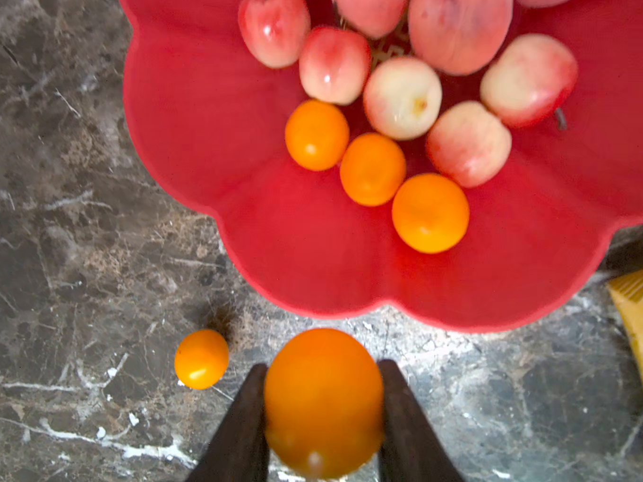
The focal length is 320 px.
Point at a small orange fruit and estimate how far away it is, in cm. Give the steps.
Pixel: (317, 132)
Edge pixels: (287, 123), (346, 147)
Apparent span = sqrt((346 - 287)**2 + (147 - 123)**2) = 64 px
Actual span ~ 3.2 cm
Depth = focal length * actual span / apparent span = 320 * 3.2 / 64 = 16.0 cm
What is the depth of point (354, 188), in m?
0.155
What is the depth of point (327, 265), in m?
0.155
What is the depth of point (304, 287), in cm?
15.0
